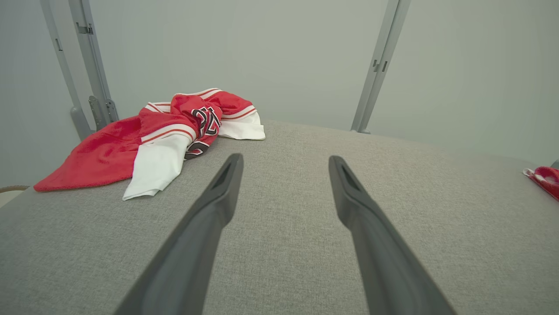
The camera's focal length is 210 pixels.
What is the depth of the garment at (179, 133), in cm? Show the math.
True size ≈ 30.1 cm
Edge pixels: (74, 188), (246, 100)
Size in pixels = √((246 − 74)² + (188 − 100)²) = 193 px
Distance = focal length × true size ÷ size in pixels = 210 × 30.1 ÷ 193 = 32.8 cm
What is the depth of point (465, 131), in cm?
80.8
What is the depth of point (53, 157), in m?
0.63
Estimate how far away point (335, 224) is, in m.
0.25
